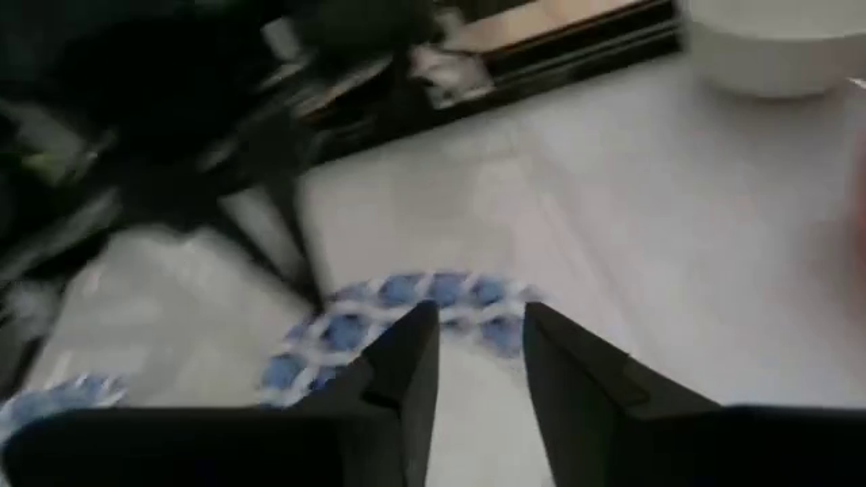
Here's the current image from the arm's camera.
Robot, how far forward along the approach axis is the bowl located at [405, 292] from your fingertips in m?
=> 0.136 meters or so.
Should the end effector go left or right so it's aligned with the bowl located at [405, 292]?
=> The answer is left.
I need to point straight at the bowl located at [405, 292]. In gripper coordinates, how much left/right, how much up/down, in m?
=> Move the gripper 0.030 meters left and 0.061 meters down.
